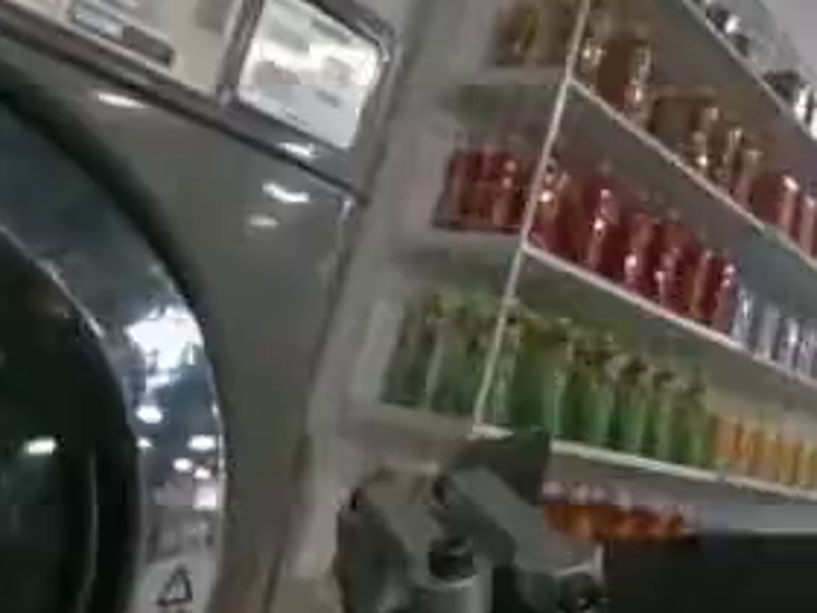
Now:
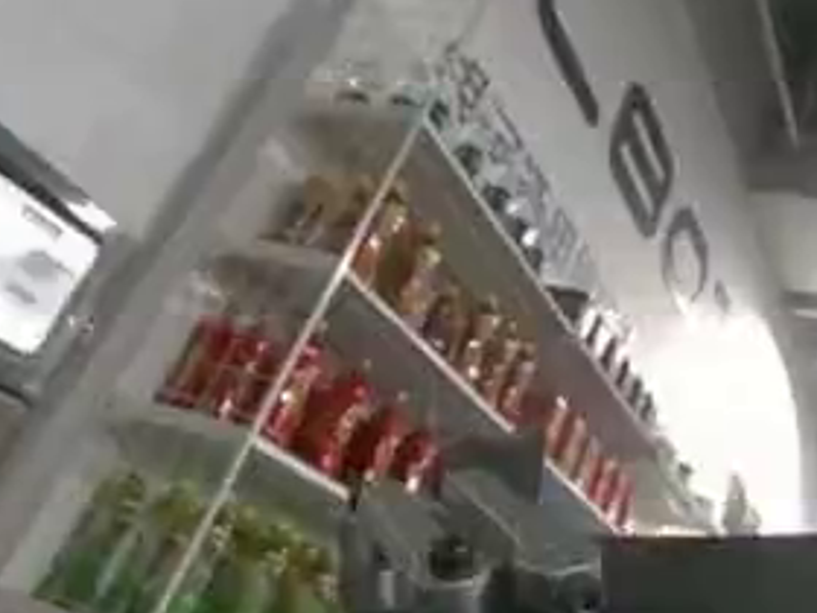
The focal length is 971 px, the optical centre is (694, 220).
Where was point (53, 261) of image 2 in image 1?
[347, 66]
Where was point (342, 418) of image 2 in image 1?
[594, 221]
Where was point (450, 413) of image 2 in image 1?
[689, 204]
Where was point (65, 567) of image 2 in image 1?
[398, 375]
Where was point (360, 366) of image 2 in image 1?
[601, 170]
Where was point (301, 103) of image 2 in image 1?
out of view
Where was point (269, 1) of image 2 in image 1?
out of view
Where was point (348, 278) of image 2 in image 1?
[574, 88]
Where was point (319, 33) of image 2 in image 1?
out of view
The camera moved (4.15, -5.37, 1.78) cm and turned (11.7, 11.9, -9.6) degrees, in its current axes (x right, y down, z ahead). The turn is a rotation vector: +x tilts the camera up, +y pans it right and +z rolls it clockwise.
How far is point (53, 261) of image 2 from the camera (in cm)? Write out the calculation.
Same point in image 1: (347, 66)
Lens distortion: small
Without the rotation = (347, 66) rotated by (-11.7, -11.9, 9.6) degrees = (125, 182)
Parallax in y = 182 - 261 = -79 px
Pixels from centre = 182 - 220 = -38 px
Depth = (focal length * move down - pixels from centre * move ahead) / parallax = (971 * (-5.37) - (-38) * 1.78) / (-79) = (-5214.27 - (-67.64)) / (-79) = -5146.63 / (-79) = 65.1 cm
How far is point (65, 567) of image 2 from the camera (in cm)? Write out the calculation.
Same point in image 1: (398, 375)
Lens distortion: too large to triangulate
Estimated depth ≈ 154.7 cm
